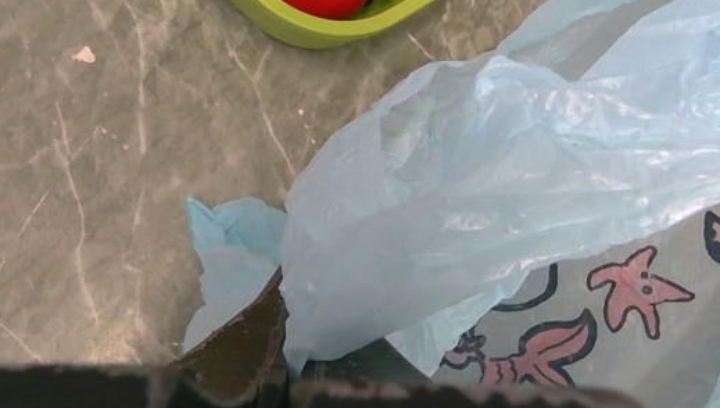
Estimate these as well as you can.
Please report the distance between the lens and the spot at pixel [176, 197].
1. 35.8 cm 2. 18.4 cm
1. 35.8 cm
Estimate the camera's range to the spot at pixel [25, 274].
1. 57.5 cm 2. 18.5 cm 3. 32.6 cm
3. 32.6 cm
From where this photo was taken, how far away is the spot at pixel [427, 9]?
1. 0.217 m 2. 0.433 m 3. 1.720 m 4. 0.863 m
2. 0.433 m
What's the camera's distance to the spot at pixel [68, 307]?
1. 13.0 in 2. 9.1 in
1. 13.0 in
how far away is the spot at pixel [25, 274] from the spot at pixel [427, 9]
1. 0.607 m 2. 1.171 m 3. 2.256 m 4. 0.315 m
4. 0.315 m
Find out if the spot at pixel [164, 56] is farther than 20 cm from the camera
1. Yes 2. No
1. Yes
